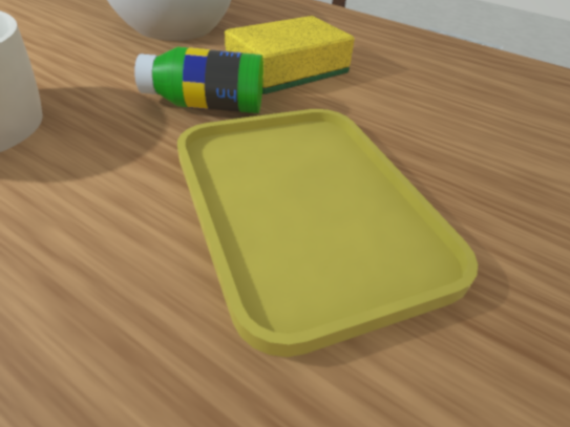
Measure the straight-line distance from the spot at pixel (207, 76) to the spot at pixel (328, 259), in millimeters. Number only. 174
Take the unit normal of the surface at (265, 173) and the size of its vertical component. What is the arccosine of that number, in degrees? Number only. 0
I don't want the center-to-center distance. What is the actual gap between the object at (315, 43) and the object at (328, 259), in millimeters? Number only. 52
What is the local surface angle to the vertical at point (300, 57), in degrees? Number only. 0
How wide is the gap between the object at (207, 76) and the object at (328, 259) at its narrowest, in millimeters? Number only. 9
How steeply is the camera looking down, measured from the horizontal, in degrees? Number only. 43
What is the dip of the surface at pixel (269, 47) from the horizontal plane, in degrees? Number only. 1
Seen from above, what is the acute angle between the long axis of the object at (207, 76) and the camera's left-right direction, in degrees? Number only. 3
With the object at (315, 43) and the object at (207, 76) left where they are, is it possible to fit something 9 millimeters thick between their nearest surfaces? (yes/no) No.
